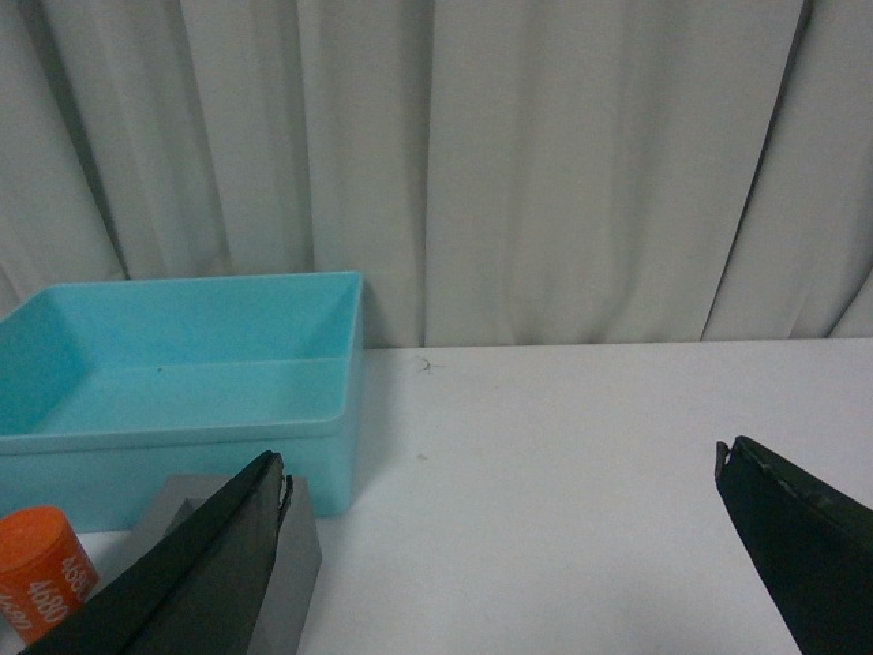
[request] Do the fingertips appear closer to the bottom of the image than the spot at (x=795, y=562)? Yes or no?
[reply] no
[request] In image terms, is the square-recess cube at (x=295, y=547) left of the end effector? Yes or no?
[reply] yes
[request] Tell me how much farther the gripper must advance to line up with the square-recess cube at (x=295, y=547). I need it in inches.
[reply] 5.6 inches
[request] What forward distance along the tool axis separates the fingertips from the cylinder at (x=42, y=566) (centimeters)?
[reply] 11.6 centimeters
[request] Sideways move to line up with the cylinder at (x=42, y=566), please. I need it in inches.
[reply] 8.9 inches left
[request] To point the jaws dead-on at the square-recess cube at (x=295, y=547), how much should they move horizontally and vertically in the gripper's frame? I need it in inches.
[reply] 3.7 inches left and 8.1 inches down
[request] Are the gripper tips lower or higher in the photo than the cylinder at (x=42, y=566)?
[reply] higher
